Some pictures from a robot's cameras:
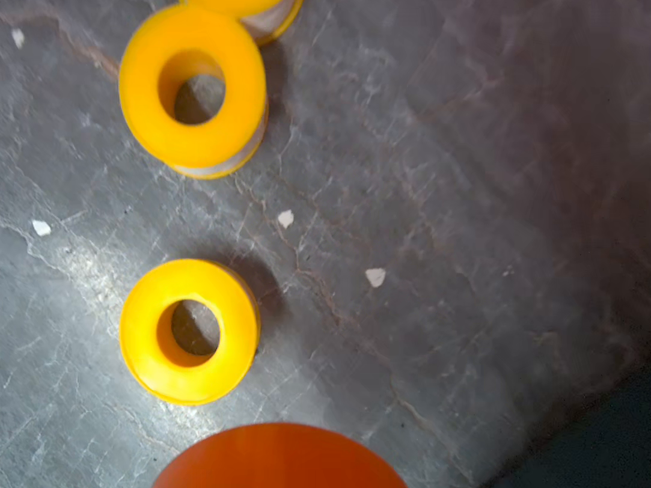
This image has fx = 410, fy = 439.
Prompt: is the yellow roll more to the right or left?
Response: left

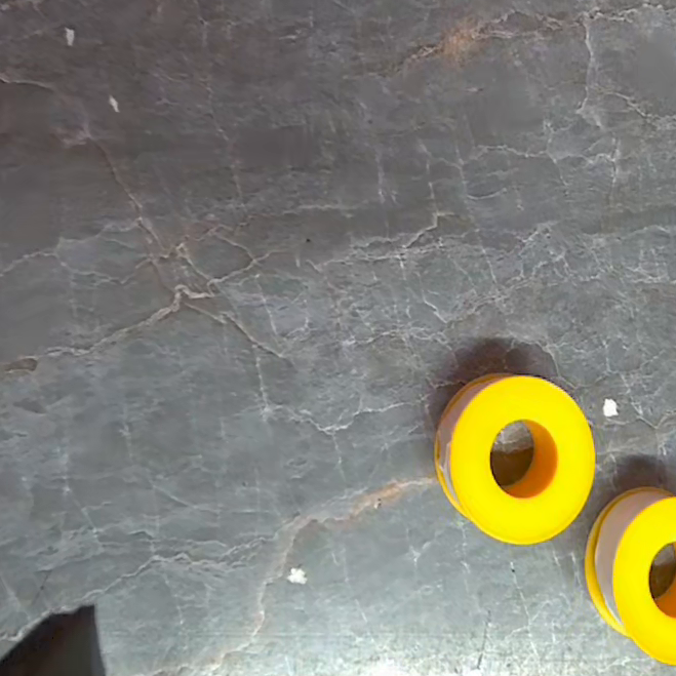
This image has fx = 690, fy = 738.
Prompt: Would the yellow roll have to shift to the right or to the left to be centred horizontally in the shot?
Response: left

